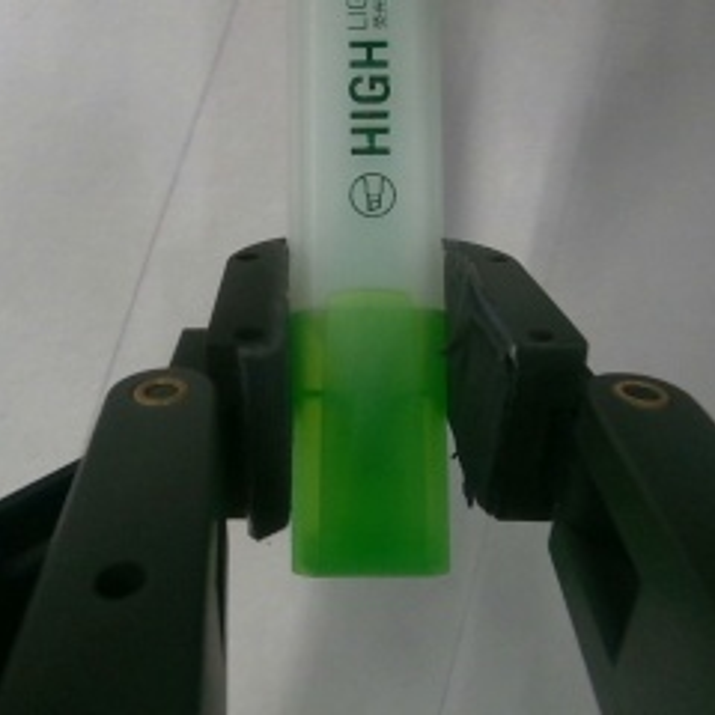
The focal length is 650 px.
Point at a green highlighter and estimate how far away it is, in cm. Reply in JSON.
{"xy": [367, 221], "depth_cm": 9.1}
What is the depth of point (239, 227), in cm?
15.7
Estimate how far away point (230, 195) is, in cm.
15.8
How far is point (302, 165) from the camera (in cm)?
9.3
